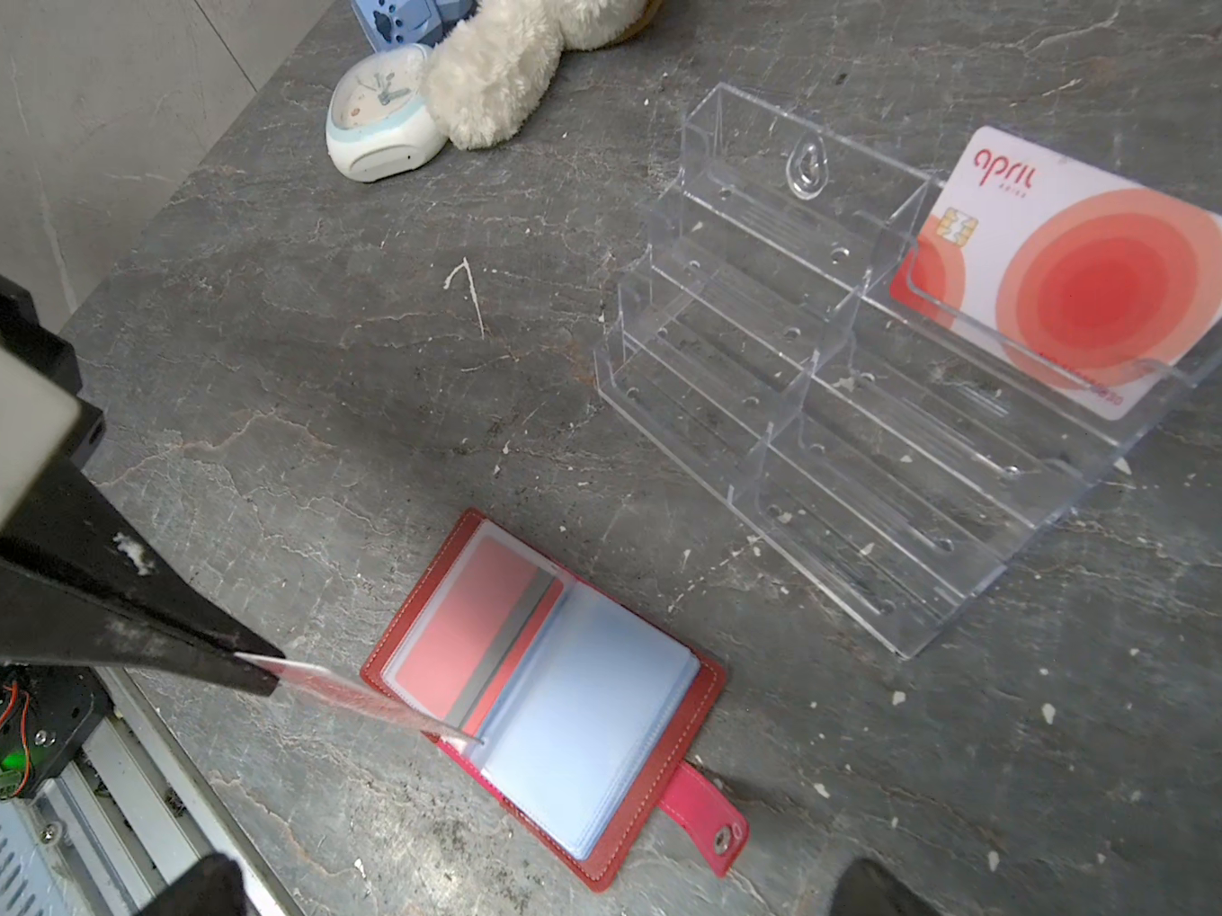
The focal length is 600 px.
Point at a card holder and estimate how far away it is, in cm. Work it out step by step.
Pixel: (509, 645)
Edge pixels: (401, 608), (748, 837)
Apparent size = √((748 − 401)² + (837 − 608)²) = 416 px
Actual size ≈ 19.4 cm
Depth = focal length × actual size ÷ apparent size = 600 × 19.4 ÷ 416 = 28.0 cm
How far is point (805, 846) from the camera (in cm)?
24.1
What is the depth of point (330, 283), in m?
0.448
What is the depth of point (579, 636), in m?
0.288
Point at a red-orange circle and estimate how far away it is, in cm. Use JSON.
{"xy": [1114, 279], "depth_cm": 18.4}
